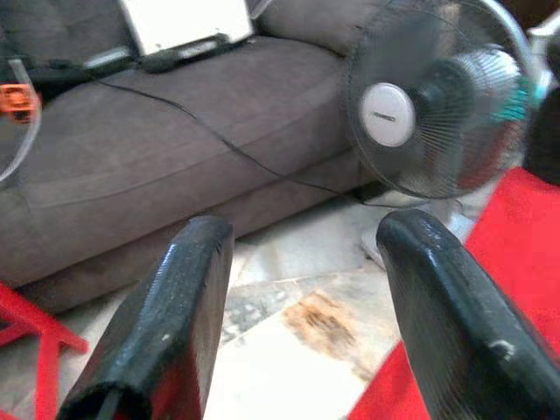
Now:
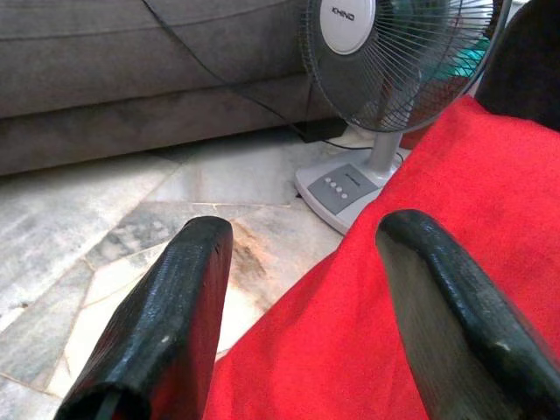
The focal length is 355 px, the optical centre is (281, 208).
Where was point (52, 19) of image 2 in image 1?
[153, 167]
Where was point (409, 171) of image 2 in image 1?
[475, 254]
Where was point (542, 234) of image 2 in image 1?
out of view
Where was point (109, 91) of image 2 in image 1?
[197, 206]
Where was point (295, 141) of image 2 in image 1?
[352, 203]
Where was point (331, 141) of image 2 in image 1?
[387, 198]
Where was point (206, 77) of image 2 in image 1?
[271, 176]
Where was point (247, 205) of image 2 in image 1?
[323, 275]
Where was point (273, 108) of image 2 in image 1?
[330, 184]
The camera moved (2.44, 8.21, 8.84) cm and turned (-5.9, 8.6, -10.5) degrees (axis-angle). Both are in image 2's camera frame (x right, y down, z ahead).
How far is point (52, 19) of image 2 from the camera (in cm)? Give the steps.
In image 1: (153, 167)
Lens distortion: small
Without the rotation = (153, 167) rotated by (5.9, -8.6, 10.5) degrees = (100, 95)
Parallax in y = 95 − 19 = 76 px
Pixels from centre = 95 − 208 = -113 px
Depth = (focal length × move down − pixels from centre × move ahead) ÷ parallax = (355 × 8.21 − (-113) × 8.84) ÷ 76 = (2914.55 − (-998.92)) ÷ 76 = 3913.47 ÷ 76 = 51.5 cm
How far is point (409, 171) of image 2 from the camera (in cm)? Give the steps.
In image 1: (475, 254)
Lens distortion: small
Without the rotation = (475, 254) rotated by (5.9, -8.6, 10.5) degrees = (402, 243)
Parallax in y = 243 − 171 = 72 px
Pixels from centre = 243 − 208 = 35 px
Depth = (focal length × move down − pixels from centre × move ahead) ÷ parallax = (355 × 8.21 − 35 × 8.84) ÷ 72 = (2914.55 − 309.4) ÷ 72 = 2605.15 ÷ 72 = 36.2 cm
